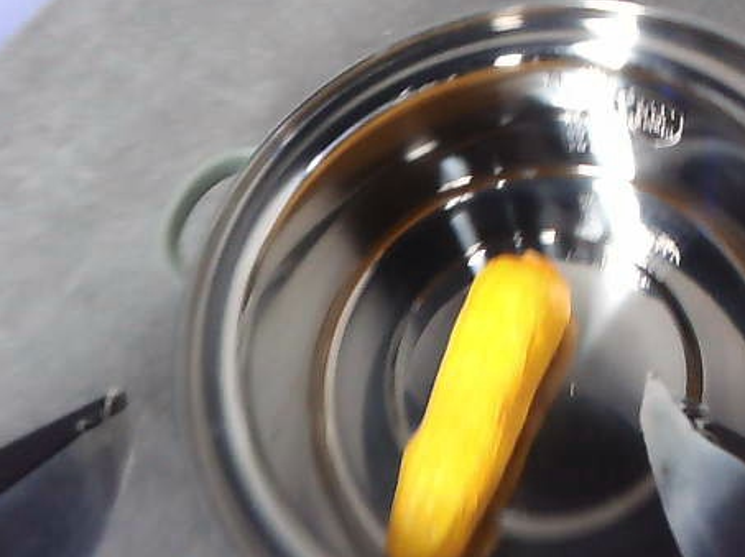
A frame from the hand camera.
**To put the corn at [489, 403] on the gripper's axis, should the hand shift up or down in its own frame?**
For pointing at the corn at [489, 403], the required vertical shift in the gripper's frame is down.

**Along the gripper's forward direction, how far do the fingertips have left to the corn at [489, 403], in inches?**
It's 5.0 in.

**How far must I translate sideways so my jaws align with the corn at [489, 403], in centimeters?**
3.6 cm to the right, approximately.

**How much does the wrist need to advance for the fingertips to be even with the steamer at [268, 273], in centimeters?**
Something like 16.2 cm.

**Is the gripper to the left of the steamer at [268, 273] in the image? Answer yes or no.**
No

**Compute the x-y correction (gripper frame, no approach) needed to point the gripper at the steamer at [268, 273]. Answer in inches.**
It's 2.0 in to the left and 1.5 in down in the gripper's frame.

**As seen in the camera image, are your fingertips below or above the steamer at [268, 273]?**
The fingertips appear below the steamer at [268, 273] in the camera image.

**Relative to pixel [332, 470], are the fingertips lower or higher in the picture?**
In the picture, the fingertips appear higher than pixel [332, 470].

